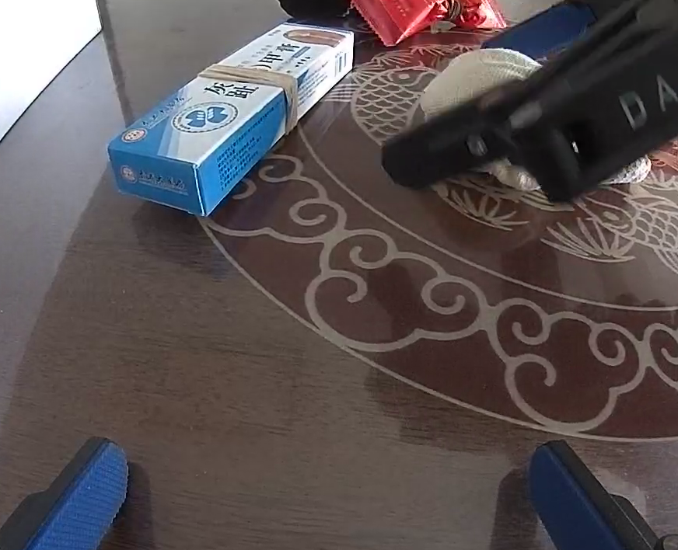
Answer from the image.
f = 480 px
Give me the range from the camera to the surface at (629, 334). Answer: 0.143 m
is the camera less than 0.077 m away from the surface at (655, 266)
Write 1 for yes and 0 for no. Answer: 0
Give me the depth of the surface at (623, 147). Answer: 0.087 m
